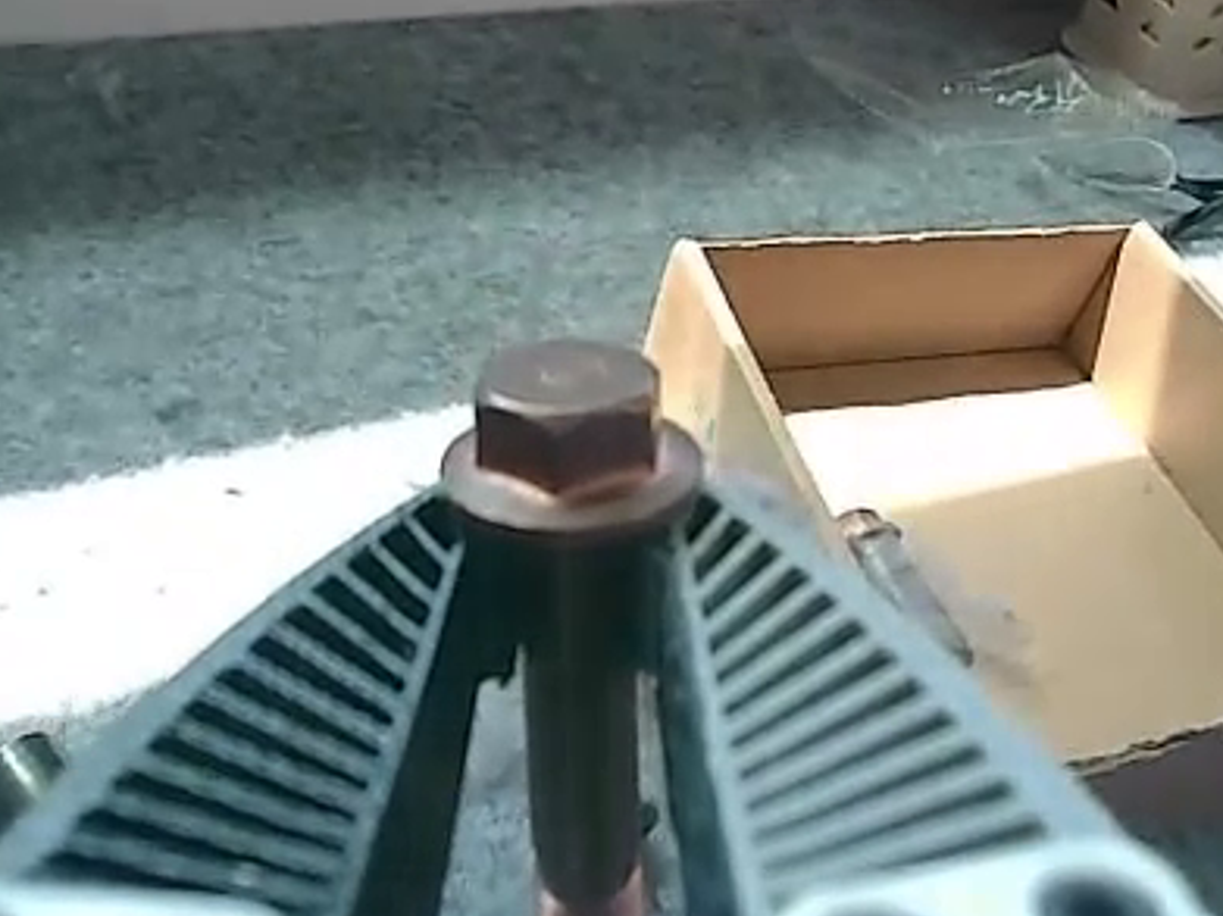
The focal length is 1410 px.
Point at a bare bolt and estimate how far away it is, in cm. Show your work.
Pixel: (564, 407)
Opposite edges: (477, 420), (655, 420)
Apparent span = 655 − 477 = 178 px
True span ≈ 1.4 cm
Depth = focal length × true span ÷ apparent span = 1410 × 1.4 ÷ 178 = 11.1 cm
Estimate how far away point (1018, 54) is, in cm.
60.3
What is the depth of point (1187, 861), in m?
0.307
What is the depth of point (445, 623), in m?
0.106
